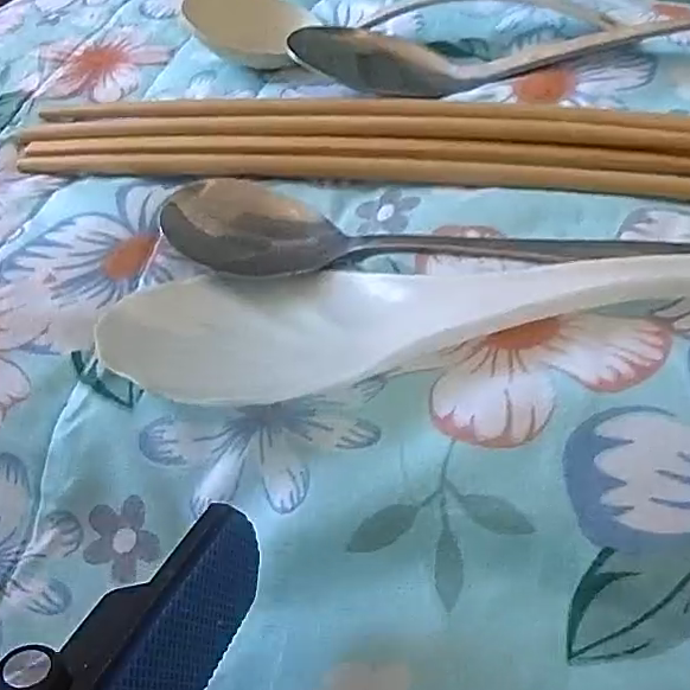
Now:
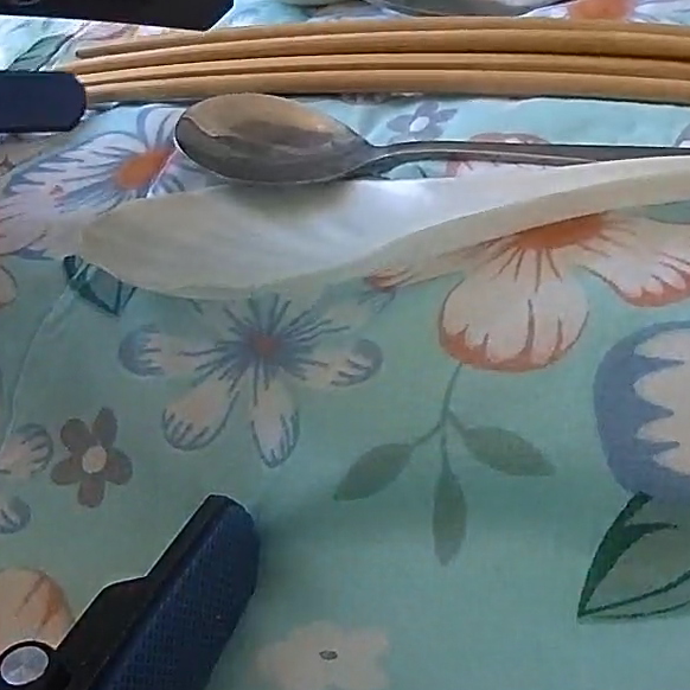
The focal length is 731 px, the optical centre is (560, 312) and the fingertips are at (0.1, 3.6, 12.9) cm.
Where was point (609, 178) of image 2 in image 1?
[563, 288]
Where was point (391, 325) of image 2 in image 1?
[386, 406]
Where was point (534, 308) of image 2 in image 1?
[510, 397]
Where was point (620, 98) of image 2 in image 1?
[567, 189]
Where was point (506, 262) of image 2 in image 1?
[482, 359]
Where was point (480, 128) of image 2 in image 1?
[442, 220]
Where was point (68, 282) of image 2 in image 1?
[79, 378]
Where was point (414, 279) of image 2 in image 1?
[401, 371]
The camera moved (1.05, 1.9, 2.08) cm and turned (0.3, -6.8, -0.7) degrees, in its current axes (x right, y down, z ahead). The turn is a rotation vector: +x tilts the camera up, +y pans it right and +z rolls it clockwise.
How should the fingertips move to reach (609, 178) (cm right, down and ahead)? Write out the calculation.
Match in image 1: (563, 288)
Lens distortion: small
Corrected for the turn = (563, 288) rotated by (-0.3, 6.8, 0.7) degrees = (650, 292)
Shift in y = 292 - 178 = 114 px
Pixels from centre = 292 - 312 = -20 px
Depth = (focal length × move down - pixels from centre × move ahead) / shift = (731 × 1.9 - (-20) × 2.08) / 114 = (1388.9 - (-41.6)) / 114 = 1430.5 / 114 = 12.5 cm
Right of the camera = (x - centre x) × depth / focal length = (609 - 560) × 12.5 / 731 = 0.8 cm
Down from the camera = (y - centre y) × depth / focal length = (178 - 312) × 12.5 / 731 = -2.3 cm
Offset = (right, down, depth) - fingertips = (0.8, -2.3, 12.5) - (0.1, 3.6, 12.9) = (0.7, -5.9, -0.4) cm
Would closing now pinch that exact spot? no
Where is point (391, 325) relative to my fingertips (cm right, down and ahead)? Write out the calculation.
Match in image 1: (386, 406)
Lens distortion: small
Corrected for the turn = (386, 406) rotated by (-0.3, 6.8, 0.7) degrees = (474, 406)
Shift in x = 474 - 391 = 83 px
Pixels from centre = 474 - 560 = -86 px
Depth = (focal length × move right - pixels from centre × move ahead) / shift = (731 × 1.05 - (-86) × 2.08) / 83 = (767.55 - (-178.88)) / 83 = 946.43 / 83 = 11.4 cm
Right of the camera = (x - centre x) × depth / focal length = (391 - 560) × 11.4 / 731 = -2.6 cm
Down from the camera = (y - centre y) × depth / focal length = (325 - 312) × 11.4 / 731 = 0.2 cm
Offset = (right, down, depth) - fingertips = (-2.6, 0.2, 11.4) - (0.1, 3.6, 12.9) = (-2.7, -3.4, -1.5) cm
Would closing now pinch that exact spot? no
